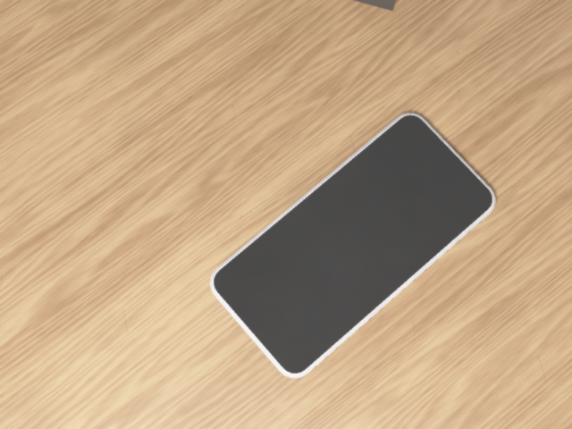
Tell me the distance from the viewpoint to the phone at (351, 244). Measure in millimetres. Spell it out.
Five hundred sixty-five millimetres.
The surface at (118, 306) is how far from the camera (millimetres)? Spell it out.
Five hundred sixty-three millimetres.
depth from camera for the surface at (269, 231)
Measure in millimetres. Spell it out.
Five hundred sixty-six millimetres.
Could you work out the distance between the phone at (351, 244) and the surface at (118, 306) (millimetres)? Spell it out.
One hundred thirty-four millimetres.
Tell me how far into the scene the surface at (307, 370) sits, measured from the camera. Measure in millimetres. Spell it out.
Five hundred forty-seven millimetres.
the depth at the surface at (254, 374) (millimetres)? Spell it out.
Five hundred fifty-three millimetres.
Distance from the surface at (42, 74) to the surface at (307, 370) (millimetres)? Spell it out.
Two hundred thirty-four millimetres.
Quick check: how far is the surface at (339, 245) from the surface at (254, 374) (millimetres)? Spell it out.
Eighty-six millimetres.
